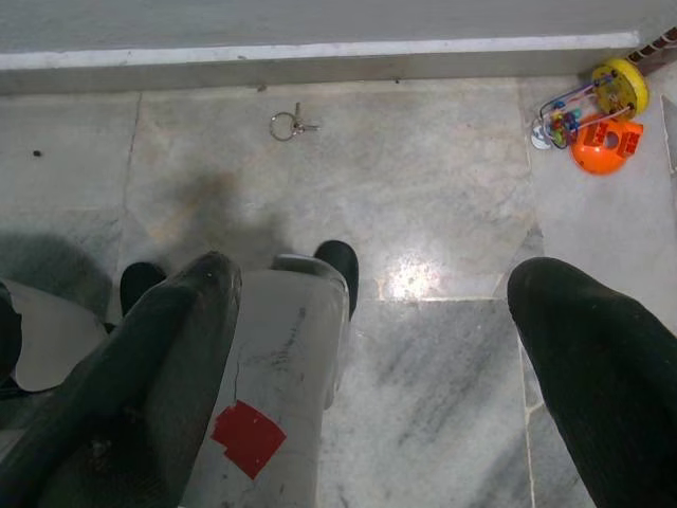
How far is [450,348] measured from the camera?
0.633 metres

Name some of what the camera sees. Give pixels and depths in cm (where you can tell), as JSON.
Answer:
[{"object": "small key ring", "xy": [287, 125]}, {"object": "colourful toy", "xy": [592, 116], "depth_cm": 62.2}]

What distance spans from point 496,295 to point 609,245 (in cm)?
18.5

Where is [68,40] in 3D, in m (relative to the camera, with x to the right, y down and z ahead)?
(-0.319, -0.247, 0.501)

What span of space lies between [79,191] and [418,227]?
1.648ft

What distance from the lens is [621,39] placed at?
0.543m

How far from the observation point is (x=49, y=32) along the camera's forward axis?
481mm

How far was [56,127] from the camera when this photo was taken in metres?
0.624

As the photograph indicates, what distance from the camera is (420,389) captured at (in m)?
0.633

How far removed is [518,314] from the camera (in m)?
0.098

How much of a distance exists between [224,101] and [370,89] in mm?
214

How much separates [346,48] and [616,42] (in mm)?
344

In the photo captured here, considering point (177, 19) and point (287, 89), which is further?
point (287, 89)

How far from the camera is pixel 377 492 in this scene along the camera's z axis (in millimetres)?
630

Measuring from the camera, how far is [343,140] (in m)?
0.627

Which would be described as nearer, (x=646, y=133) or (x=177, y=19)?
(x=177, y=19)

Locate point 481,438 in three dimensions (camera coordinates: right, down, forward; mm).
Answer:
(209, 277, 630)
